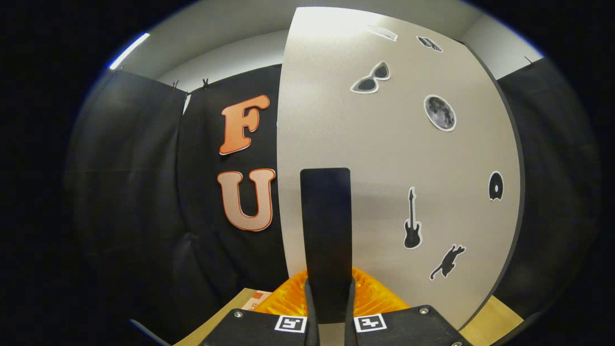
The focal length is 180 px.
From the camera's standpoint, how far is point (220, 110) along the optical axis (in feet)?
2.858

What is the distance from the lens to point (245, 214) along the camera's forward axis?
726 millimetres

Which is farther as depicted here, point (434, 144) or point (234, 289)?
point (234, 289)

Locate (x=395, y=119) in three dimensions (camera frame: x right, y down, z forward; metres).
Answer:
(0.084, -0.062, 0.160)

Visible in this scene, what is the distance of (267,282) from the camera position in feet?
2.229

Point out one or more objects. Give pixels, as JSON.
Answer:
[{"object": "small square marker", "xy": [290, 323]}, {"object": "dark upright handle", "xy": [326, 234]}]

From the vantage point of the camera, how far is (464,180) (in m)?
0.149

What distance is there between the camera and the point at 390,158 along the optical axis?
0.521 ft

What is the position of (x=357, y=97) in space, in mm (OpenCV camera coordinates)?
(47, -87, 165)

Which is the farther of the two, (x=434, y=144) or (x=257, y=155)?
(x=257, y=155)

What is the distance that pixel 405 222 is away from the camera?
0.153 m

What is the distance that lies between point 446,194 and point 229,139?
0.861 meters

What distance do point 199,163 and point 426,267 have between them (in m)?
0.996

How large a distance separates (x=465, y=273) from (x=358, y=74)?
0.307 metres

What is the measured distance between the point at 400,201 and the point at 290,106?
0.148 meters

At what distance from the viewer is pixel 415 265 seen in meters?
0.145

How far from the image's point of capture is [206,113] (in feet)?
2.935
